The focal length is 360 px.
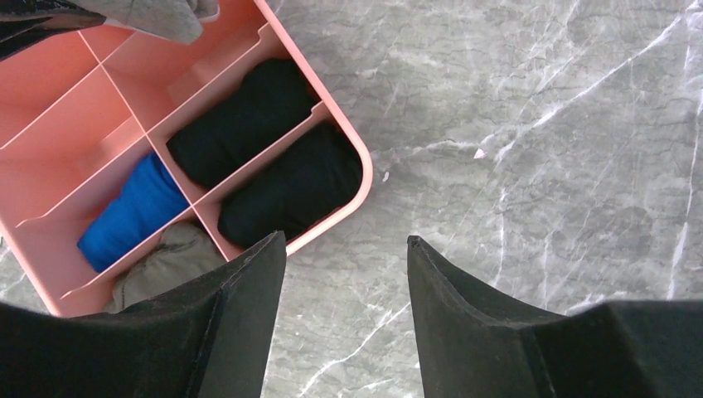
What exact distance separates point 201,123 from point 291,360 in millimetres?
205

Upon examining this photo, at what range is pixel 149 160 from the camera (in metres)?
0.253

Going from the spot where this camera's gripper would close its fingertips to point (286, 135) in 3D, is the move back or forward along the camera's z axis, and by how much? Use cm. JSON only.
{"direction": "forward", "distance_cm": 8.2}

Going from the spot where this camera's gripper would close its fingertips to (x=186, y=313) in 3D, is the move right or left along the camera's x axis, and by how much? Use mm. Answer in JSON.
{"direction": "left", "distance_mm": 28}

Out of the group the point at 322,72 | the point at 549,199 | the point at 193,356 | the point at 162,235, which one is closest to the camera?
the point at 193,356

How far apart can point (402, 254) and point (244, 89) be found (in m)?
0.171

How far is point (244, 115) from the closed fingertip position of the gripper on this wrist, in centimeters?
13.5

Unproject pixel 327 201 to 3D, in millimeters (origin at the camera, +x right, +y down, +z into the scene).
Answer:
(-20, 3, 242)

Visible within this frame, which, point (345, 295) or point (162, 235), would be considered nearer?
point (162, 235)

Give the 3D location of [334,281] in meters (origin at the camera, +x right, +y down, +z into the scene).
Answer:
(-0.020, 0.070, 0.298)

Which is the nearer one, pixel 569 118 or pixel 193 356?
pixel 193 356

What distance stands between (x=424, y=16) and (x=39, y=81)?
0.324 m

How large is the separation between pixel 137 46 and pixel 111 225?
0.427 ft

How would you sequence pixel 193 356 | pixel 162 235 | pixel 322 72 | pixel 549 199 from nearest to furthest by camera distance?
pixel 193 356
pixel 162 235
pixel 549 199
pixel 322 72

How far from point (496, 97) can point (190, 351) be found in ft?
0.890

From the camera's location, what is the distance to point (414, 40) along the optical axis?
0.927 ft

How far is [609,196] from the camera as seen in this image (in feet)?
0.877

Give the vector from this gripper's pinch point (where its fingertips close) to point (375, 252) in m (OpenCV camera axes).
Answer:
(0.020, 0.026, 0.144)

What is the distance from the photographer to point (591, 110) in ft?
0.875

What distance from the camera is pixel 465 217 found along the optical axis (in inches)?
11.10

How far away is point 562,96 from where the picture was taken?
26.9cm

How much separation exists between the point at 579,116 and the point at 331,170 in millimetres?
192

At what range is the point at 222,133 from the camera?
0.244 meters

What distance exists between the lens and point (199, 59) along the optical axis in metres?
0.306

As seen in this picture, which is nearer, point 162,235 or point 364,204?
point 162,235

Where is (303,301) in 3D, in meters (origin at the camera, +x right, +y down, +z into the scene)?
(-0.046, 0.088, 0.303)

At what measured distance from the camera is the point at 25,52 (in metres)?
0.271
